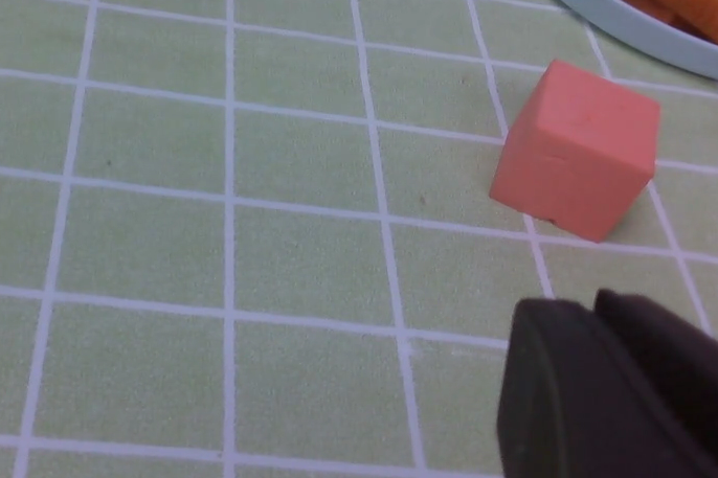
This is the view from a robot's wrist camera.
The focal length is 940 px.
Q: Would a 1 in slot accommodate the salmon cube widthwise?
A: No
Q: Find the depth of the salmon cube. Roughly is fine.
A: 11 in
